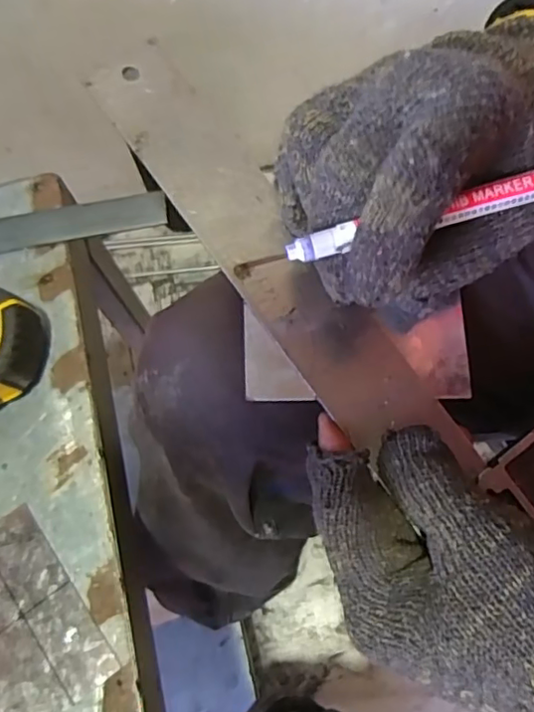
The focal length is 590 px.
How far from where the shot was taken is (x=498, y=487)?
0.781ft

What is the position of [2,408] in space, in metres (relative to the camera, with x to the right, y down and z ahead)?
(-0.159, 0.035, 0.370)

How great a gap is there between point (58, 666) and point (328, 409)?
0.211m

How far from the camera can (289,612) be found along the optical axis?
805 millimetres

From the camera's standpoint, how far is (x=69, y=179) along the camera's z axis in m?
0.977

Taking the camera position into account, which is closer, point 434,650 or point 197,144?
point 434,650

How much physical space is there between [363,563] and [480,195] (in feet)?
0.477

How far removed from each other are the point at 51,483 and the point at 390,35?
32.04 inches

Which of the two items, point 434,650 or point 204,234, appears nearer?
point 434,650

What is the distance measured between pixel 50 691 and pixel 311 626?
0.556 metres

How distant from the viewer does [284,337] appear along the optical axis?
0.257 metres

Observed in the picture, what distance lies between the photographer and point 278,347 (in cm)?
25.5

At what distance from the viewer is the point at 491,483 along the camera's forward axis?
0.782 ft

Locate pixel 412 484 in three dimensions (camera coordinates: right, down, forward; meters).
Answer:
(0.057, 0.051, 0.220)

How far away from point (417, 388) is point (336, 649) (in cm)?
65.8

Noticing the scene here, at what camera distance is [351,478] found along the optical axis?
22.6 cm

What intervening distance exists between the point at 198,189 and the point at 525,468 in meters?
0.192

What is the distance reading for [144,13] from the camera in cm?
77.6

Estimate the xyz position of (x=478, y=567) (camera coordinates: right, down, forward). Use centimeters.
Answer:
(7.2, 7.2, 18.8)

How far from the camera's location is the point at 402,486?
0.735 ft

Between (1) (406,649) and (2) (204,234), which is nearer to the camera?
(1) (406,649)
